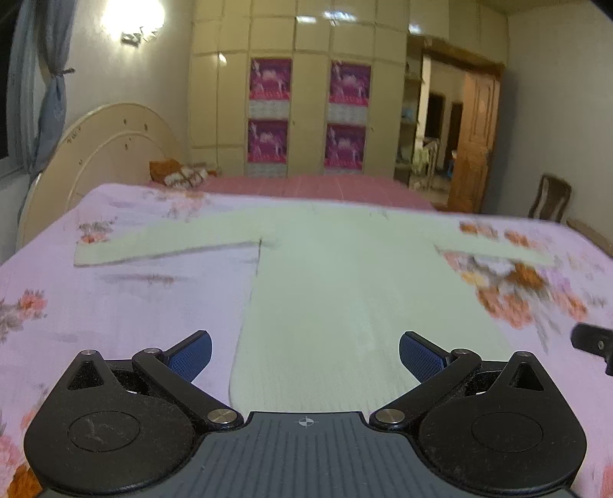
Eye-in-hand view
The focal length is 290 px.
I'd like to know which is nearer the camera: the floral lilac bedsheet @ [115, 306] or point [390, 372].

point [390, 372]

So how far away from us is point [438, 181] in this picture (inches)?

approx. 211.6 in

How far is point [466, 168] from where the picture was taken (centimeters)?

approx. 310.1 cm

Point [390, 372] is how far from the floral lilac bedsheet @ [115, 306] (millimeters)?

approx. 385 mm

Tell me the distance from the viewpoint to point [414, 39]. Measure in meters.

approx. 2.196 m

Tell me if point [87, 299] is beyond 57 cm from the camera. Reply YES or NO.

NO

